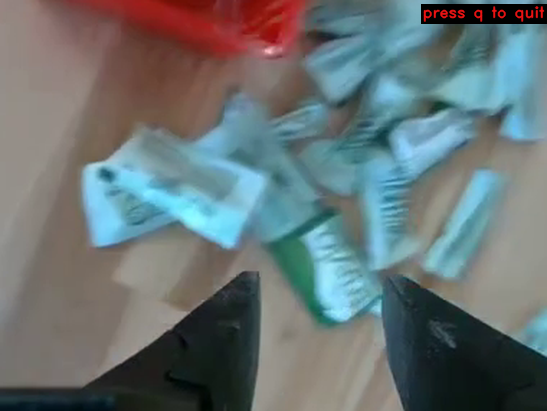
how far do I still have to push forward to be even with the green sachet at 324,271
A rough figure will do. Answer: 101 millimeters
